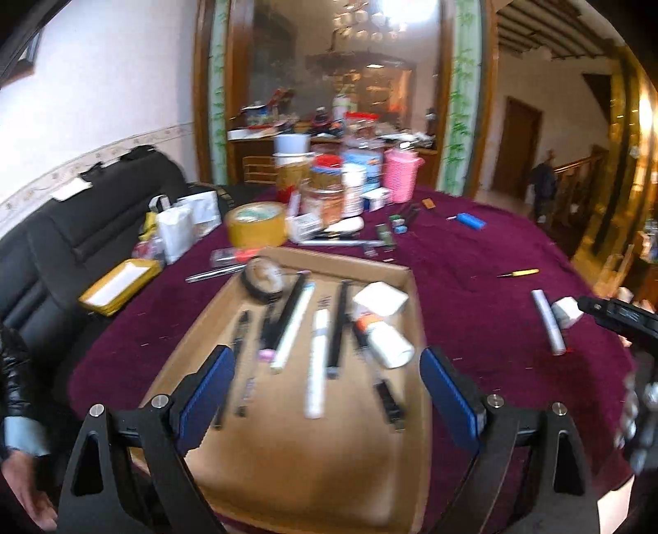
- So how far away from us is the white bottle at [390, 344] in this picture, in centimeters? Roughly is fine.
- 23 centimeters from the camera.
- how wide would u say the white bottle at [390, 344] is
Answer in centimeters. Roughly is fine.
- Roughly 3 centimeters.
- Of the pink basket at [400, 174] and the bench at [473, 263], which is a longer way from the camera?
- The pink basket, it's more distant.
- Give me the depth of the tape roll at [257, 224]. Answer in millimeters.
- It's 390 millimeters away.
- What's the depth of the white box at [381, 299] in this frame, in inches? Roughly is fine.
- It's 11 inches away.
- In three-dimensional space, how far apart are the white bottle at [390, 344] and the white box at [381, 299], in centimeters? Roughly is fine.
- My estimate is 7 centimeters.
